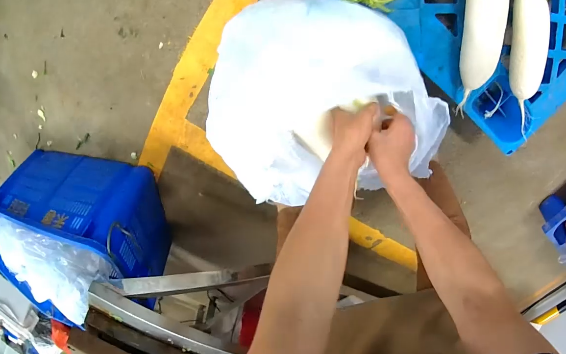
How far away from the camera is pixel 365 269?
114.9cm

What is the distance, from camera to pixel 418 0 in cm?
41.0

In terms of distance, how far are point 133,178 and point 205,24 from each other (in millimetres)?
490

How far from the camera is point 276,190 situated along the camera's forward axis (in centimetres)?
55.4

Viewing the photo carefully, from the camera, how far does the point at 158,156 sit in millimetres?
876

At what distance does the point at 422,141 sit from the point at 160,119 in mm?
672

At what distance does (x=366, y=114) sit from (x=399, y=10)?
0.203m

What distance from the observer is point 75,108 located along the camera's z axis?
0.768m

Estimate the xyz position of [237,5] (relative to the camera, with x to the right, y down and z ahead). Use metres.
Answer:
(-0.109, -0.363, 0.569)

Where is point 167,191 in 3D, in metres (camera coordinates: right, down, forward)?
(-0.390, 0.047, 0.962)

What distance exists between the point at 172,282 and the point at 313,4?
0.633m

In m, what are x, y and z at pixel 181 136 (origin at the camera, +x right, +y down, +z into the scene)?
(-0.289, -0.113, 0.816)

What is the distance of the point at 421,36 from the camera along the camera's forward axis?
450 millimetres

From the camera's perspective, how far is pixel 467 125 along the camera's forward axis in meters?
0.690

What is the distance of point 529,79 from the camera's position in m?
0.399

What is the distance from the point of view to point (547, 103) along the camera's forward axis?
18.32 inches
